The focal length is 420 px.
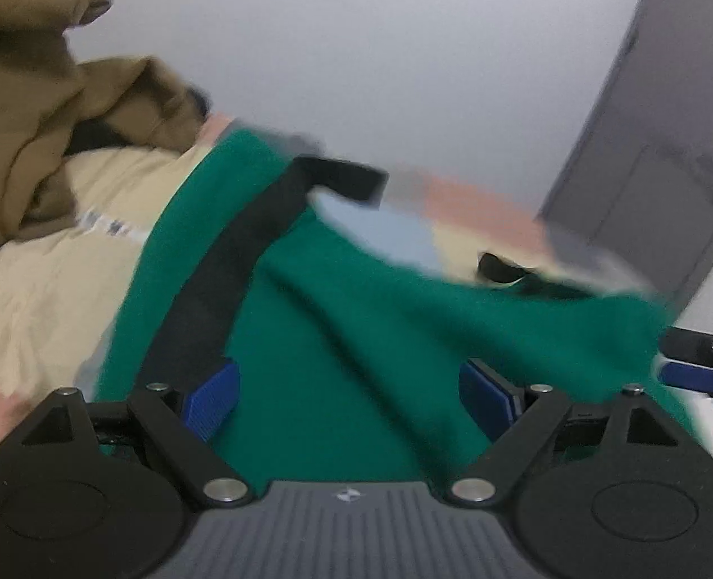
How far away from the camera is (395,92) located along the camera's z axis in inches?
58.40

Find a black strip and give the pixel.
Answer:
(222, 263)

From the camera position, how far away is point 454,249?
0.52 metres

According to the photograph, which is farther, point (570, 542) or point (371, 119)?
point (371, 119)

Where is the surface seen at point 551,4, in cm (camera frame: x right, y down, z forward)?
(79.1, -113.1, 125.1)

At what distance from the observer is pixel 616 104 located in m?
1.40

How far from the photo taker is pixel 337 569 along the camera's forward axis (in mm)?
47

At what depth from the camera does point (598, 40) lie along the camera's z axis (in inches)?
52.45

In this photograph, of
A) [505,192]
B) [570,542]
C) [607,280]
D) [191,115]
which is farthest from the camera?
[505,192]

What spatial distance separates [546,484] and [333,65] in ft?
5.26

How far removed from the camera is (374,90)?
58.04 inches

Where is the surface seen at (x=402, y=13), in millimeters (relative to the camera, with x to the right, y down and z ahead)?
(174, -1011, 1287)

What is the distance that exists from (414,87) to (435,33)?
238 mm

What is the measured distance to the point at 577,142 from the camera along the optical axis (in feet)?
5.34

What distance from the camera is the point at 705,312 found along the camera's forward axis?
38.20 inches

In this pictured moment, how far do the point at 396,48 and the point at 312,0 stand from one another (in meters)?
0.37

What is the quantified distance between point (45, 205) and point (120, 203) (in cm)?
10.1

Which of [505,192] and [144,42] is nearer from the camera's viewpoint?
[144,42]
